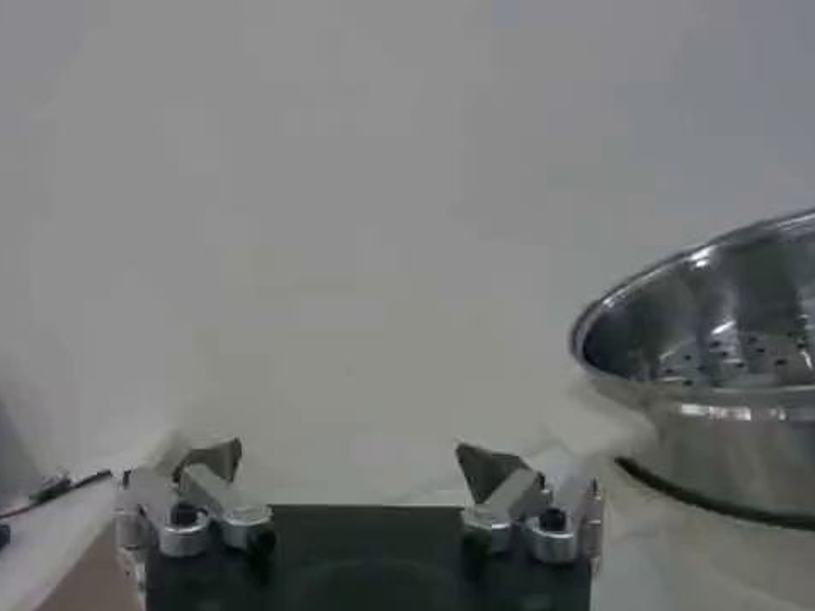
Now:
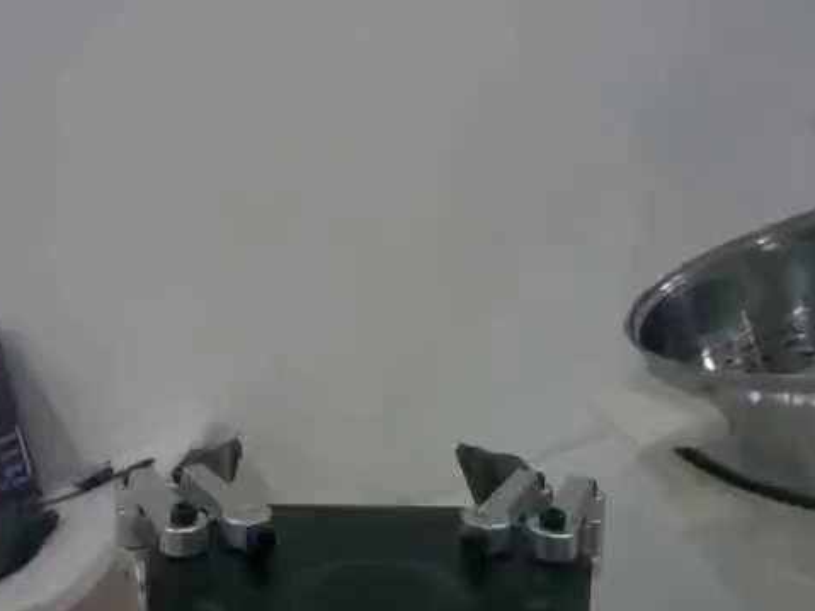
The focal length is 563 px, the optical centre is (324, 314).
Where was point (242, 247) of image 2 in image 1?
[203, 256]
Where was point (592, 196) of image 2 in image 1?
[546, 209]
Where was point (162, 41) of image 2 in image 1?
[122, 48]
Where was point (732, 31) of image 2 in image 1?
[674, 54]
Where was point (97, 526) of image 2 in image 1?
[51, 540]
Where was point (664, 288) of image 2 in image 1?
[606, 302]
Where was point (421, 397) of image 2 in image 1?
[381, 405]
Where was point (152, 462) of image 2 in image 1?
[107, 473]
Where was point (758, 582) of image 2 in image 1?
[690, 585]
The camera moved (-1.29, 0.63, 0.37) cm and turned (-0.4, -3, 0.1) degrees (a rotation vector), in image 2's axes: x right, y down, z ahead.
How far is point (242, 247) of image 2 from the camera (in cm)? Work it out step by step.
Same point in image 1: (203, 256)
Lens distortion: small
Corrected for the turn = (203, 256) rotated by (0.4, 3, -0.1) degrees = (233, 253)
Parallax in x = 233 - 242 = -9 px, too small to triangulate
Depth by eye ≈ 72.4 cm
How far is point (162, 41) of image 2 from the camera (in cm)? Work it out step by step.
Same point in image 1: (122, 48)
Lens distortion: small
Corrected for the turn = (122, 48) rotated by (0.4, 3, -0.1) degrees = (154, 48)
Parallax in x = 154 - 162 = -8 px, too small to triangulate
Depth by eye ≈ 68.8 cm
